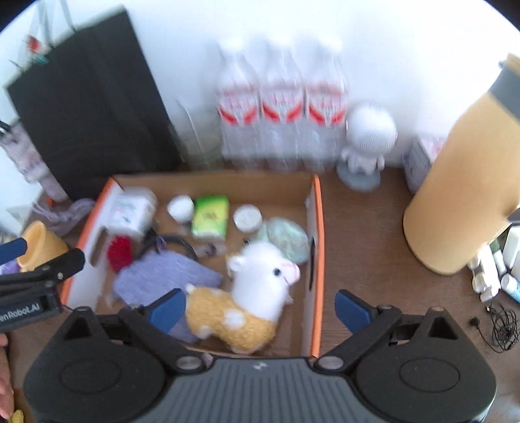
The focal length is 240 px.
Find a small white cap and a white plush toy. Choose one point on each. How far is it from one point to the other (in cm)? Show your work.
Small white cap: at (246, 216), depth ≈ 35.7 cm
White plush toy: at (244, 316), depth ≈ 22.5 cm
Offset in the image plane ≈ 10.6 cm
Depth offset = 35.7 - 22.5 = 13.2 cm
Distance = √(offset in the image plane² + depth offset²) = √(10.6² + 13.2²) = 16.9 cm
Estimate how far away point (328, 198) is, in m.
0.378
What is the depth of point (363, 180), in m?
0.385
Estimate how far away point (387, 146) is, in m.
0.311
